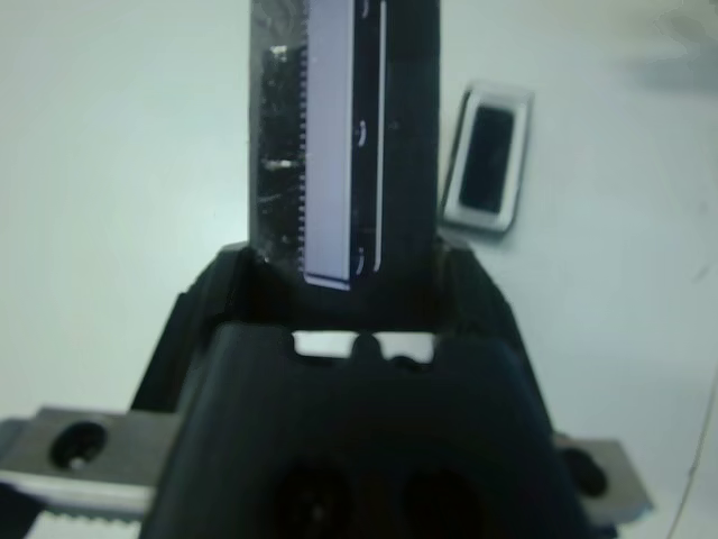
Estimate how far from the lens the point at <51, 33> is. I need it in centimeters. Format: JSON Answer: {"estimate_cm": 32}
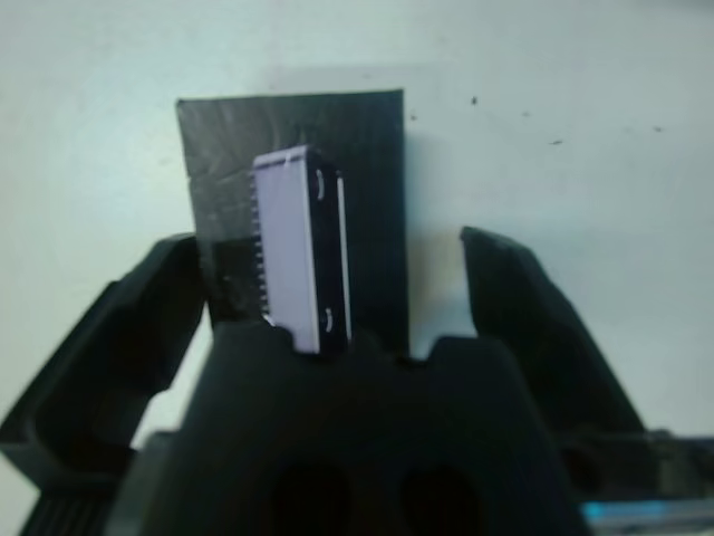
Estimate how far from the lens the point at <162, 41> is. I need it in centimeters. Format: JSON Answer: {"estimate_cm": 10}
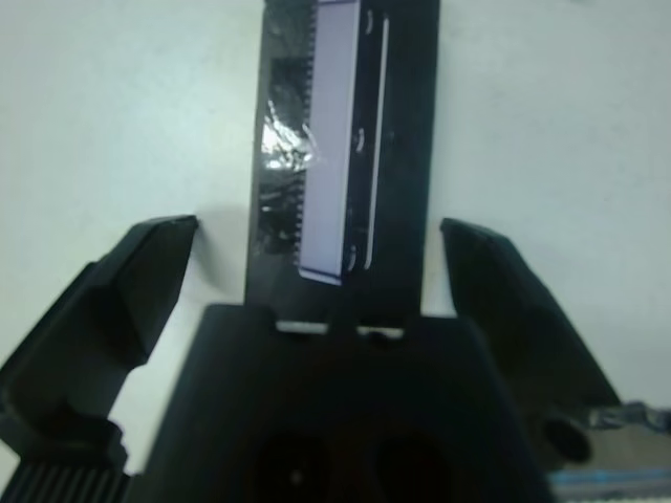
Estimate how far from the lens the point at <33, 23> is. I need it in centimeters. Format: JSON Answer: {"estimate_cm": 12}
